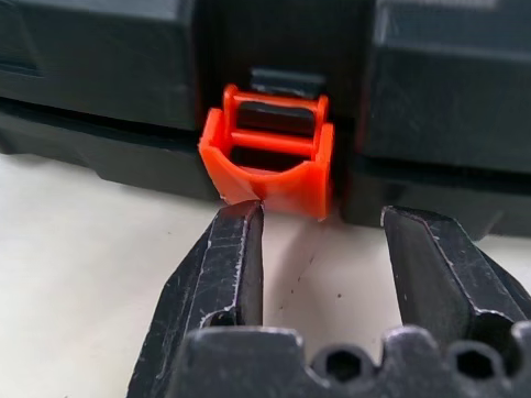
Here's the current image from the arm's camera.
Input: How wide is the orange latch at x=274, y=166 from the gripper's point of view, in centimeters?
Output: About 2.7 cm.
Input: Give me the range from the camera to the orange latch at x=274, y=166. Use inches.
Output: About 3.9 in.
